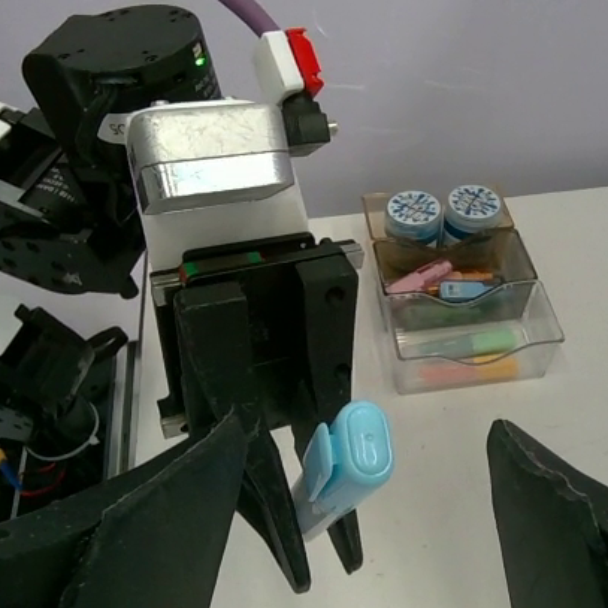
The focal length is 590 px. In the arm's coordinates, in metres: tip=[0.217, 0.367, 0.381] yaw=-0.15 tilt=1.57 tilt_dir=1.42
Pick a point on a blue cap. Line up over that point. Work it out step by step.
Blue cap: at (348, 456)
Where the gripper would land: (365, 434)
Gap right in the image ≈ -0.004 m
Gap up in the image ≈ -0.005 m
Image right, in the arm's axes = (cos(yaw), sin(yaw)) = (cos(-0.15), sin(-0.15)) = (0.989, -0.149)
Image up, in the arm's axes = (-sin(yaw), cos(yaw)) = (0.149, 0.989)
Move = gap right × image right + gap up × image up = -0.004 × (0.989, -0.149) + (-0.005) × (0.149, 0.989) = (-0.005, -0.004) m
New position = tip + move = (0.217, 0.367) + (-0.005, -0.004) = (0.212, 0.363) m
Length of the move = √((-0.005)² + (-0.004)²) = 0.006 m
Lined up before moving (within 0.02 m)? 0.006 < 0.02, so yes
